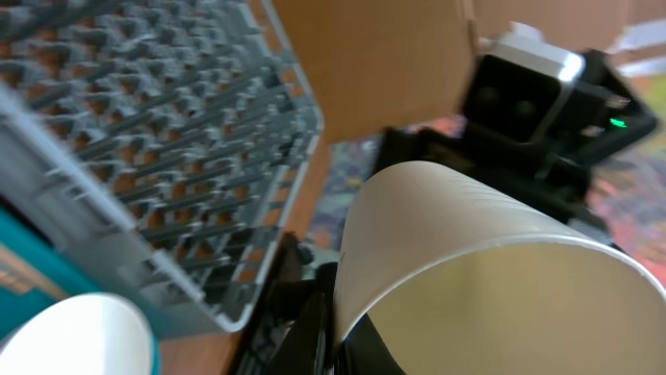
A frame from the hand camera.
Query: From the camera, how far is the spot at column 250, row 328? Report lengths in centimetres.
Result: 49.6 cm from the camera.
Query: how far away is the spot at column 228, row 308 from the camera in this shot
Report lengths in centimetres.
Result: Depth: 38.1 cm.
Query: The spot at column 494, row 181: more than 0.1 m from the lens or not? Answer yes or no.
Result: Yes.
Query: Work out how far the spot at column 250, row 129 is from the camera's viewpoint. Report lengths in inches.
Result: Its depth is about 22.3 in.
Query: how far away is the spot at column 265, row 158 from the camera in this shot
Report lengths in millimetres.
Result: It's about 574 mm away.
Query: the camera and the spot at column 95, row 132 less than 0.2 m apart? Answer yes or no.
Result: No.
